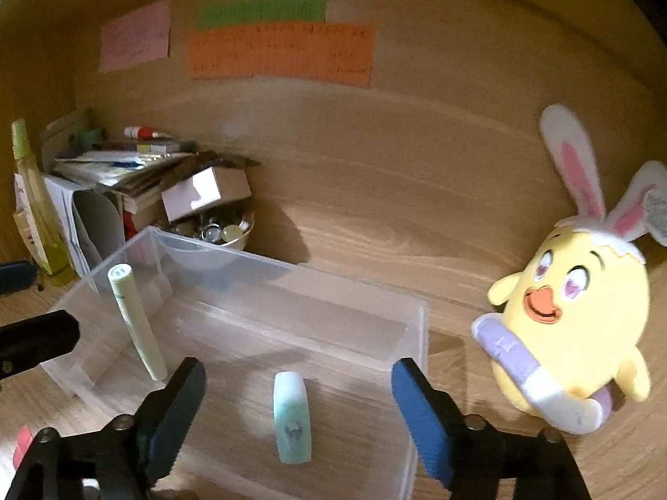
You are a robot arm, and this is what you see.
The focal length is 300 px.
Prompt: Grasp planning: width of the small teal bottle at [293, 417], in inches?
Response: Maybe 1.0 in.

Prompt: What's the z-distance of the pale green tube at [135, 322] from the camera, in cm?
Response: The pale green tube at [135, 322] sits about 17.1 cm away.

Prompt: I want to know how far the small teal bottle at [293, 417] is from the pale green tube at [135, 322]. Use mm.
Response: roughly 124 mm

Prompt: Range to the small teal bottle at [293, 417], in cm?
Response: The depth is 19.1 cm.

